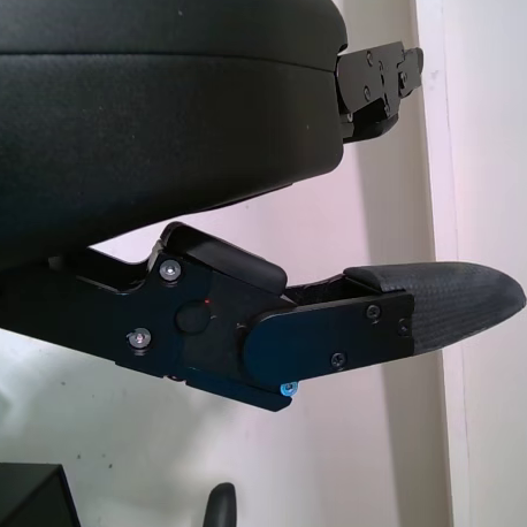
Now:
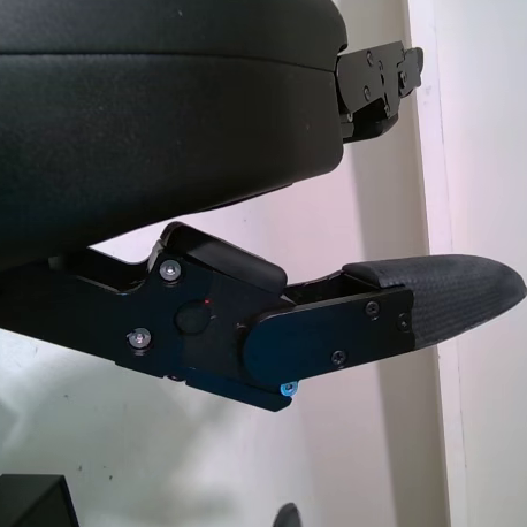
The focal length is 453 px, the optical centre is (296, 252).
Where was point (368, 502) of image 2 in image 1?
[370, 492]
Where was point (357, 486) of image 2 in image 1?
[359, 476]
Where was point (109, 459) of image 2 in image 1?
[109, 448]
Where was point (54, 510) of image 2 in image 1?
[52, 500]
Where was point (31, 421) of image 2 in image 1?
[28, 409]
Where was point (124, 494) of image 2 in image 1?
[124, 483]
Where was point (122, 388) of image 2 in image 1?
[121, 375]
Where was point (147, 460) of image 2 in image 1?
[148, 449]
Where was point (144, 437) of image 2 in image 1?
[144, 426]
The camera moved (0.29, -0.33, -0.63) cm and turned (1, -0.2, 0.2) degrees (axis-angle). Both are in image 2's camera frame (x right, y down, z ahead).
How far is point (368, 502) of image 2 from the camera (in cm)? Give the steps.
Match in image 1: (370, 492)
Lens distortion: small
Corrected for the turn = (370, 492) rotated by (-1, 0.2, -0.2) degrees = (373, 502)
Parallax in x = 373 - 368 = 5 px, too small to triangulate
Depth by eye ≈ 34.2 cm
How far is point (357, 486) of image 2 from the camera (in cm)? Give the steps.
Match in image 1: (359, 476)
Lens distortion: small
Corrected for the turn = (359, 476) rotated by (-1, 0.2, -0.2) degrees = (362, 486)
Parallax in x = 362 - 357 = 5 px, too small to triangulate
Depth by eye ≈ 33.9 cm
